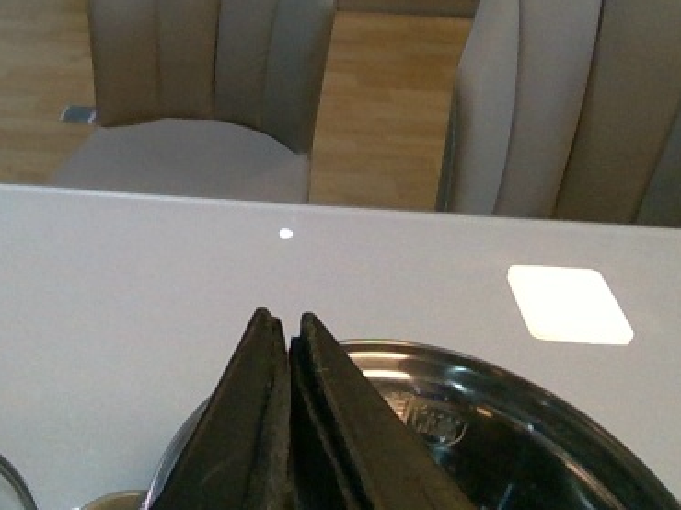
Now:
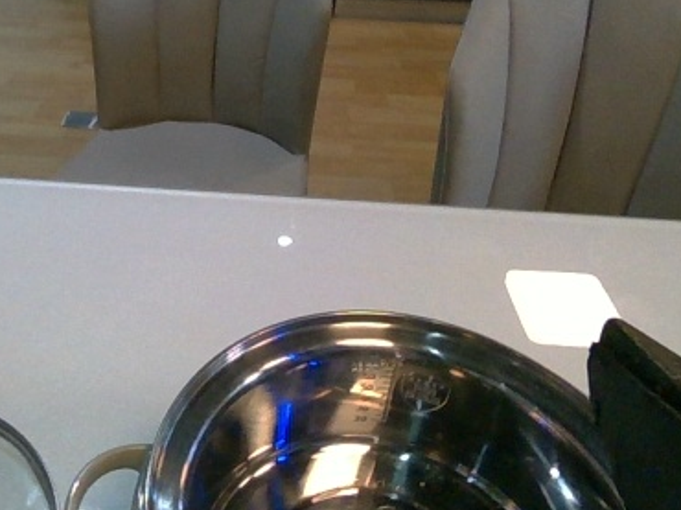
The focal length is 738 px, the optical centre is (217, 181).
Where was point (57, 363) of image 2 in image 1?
[49, 382]
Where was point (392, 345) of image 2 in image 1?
[408, 377]
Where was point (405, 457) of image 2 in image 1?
hidden
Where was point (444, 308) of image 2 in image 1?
[451, 322]
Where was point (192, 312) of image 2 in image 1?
[191, 327]
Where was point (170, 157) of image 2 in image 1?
[169, 155]
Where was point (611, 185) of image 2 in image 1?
[622, 187]
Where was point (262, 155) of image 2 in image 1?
[263, 154]
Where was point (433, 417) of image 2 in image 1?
[451, 452]
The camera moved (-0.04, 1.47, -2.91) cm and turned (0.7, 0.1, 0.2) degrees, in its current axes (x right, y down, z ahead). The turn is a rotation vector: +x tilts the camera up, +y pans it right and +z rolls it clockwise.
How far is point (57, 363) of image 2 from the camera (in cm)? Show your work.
In image 1: (49, 382)
Lens distortion: small
Corrected for the turn = (49, 382) rotated by (-0.7, -0.1, -0.2) degrees = (48, 392)
Parallax in y = 392 - 363 = 29 px
Pixels from centre = 392 - 181 = 211 px
Depth = (focal length * move down - pixels from centre * move ahead) / parallax = (738 * 1.47 - 211 * (-2.91)) / 29 = (1084.86 - (-614.01)) / 29 = 1698.87 / 29 = 58.6 cm
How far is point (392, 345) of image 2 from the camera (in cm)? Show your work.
In image 1: (408, 377)
Lens distortion: small
Corrected for the turn = (408, 377) rotated by (-0.7, -0.1, -0.2) degrees = (408, 386)
Parallax in y = 386 - 345 = 41 px
Pixels from centre = 386 - 181 = 205 px
Depth = (focal length * move down - pixels from centre * move ahead) / parallax = (738 * 1.47 - 205 * (-2.91)) / 41 = (1084.86 - (-596.55)) / 41 = 1681.41 / 41 = 41.0 cm
